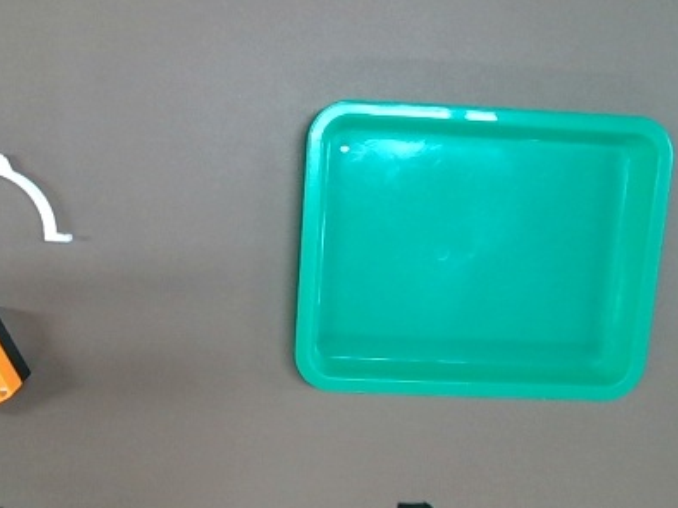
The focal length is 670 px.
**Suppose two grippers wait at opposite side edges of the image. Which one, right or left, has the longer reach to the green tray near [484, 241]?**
left

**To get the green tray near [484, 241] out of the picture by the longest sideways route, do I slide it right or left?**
left

